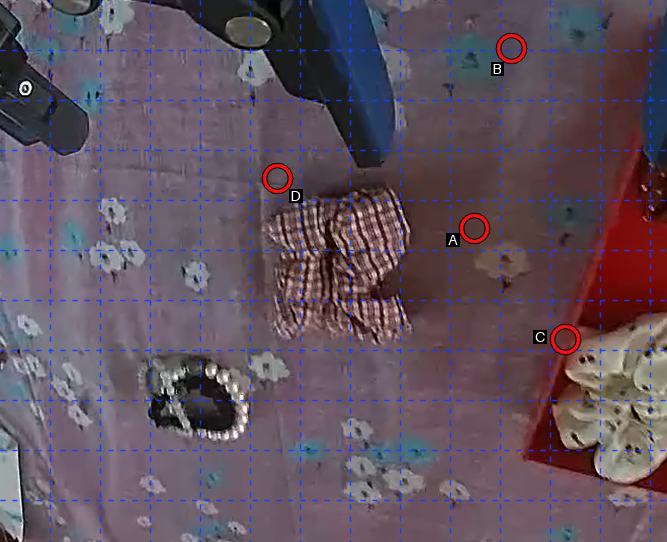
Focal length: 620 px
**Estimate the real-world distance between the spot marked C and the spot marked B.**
5 inches

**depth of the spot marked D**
13 inches

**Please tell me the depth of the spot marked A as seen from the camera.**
12 inches

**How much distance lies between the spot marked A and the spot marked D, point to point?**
4 inches

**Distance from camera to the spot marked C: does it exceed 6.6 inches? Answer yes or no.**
yes

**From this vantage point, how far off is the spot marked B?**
10 inches

